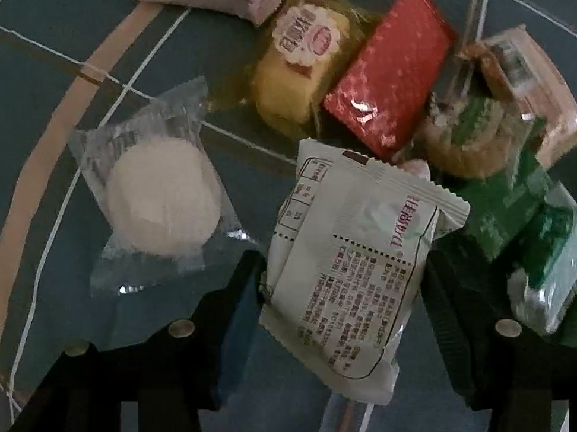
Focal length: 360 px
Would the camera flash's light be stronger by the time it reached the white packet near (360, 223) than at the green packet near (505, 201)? Yes.
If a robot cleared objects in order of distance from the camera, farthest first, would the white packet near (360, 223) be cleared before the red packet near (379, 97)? No.
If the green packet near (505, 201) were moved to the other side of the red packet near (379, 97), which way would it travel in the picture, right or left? Left.
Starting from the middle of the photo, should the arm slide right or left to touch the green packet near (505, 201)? Right.
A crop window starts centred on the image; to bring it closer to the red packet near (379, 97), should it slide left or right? Right.
